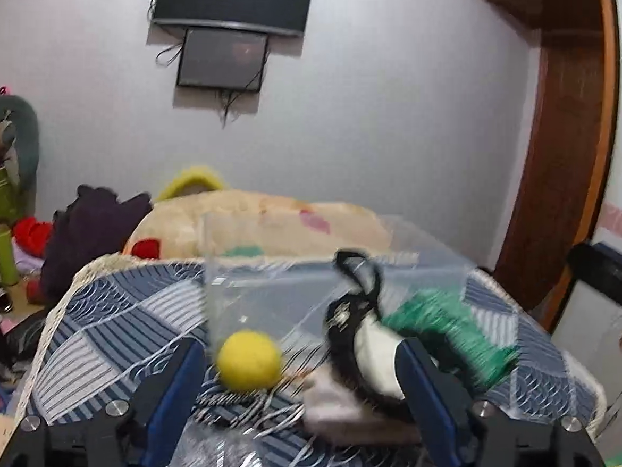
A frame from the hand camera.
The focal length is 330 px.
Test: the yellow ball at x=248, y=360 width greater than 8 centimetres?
no
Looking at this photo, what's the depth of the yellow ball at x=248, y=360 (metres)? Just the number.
0.215
